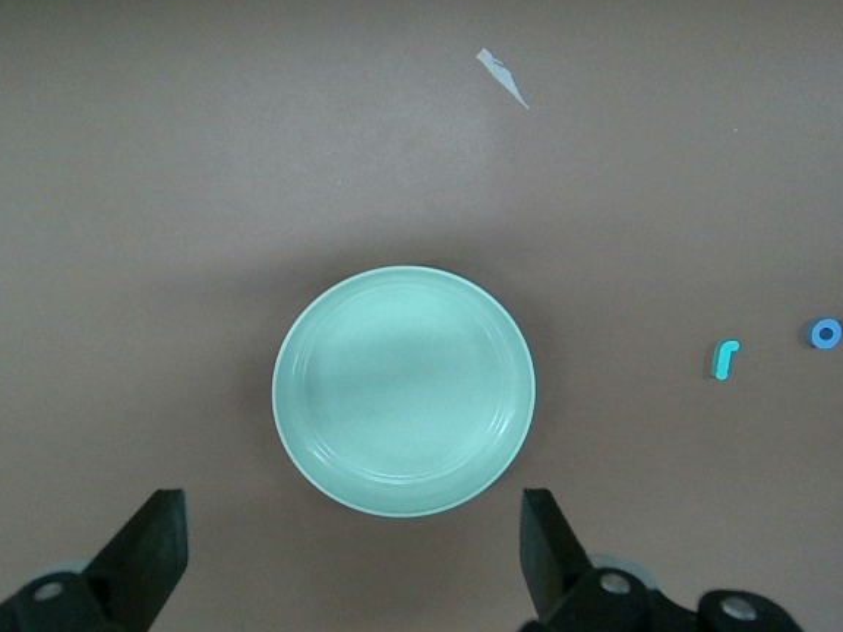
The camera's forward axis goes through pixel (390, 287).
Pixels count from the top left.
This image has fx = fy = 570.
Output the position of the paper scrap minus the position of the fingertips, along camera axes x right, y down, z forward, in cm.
(7.9, -23.0, 24.8)
